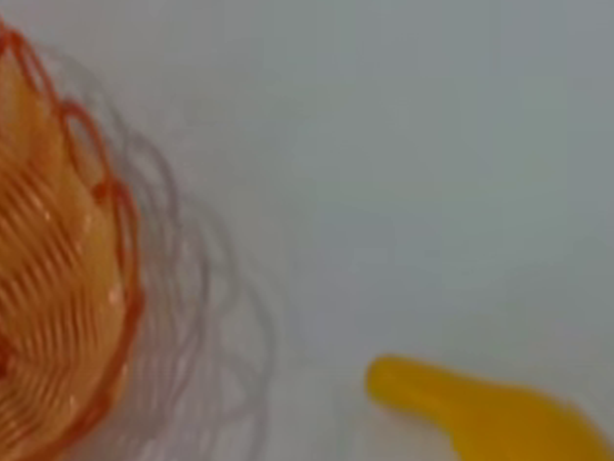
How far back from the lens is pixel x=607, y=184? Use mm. Somewhere near 333mm.
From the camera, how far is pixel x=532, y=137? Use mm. Estimated at 347mm.
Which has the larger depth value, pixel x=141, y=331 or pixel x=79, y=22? Pixel x=79, y=22 is the more distant one.
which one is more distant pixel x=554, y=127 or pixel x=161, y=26 Pixel x=161, y=26 is deeper.
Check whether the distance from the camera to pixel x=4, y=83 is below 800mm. yes
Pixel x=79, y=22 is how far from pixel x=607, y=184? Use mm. Around 189mm, point to point.
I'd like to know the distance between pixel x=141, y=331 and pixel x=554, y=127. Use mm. ~134mm
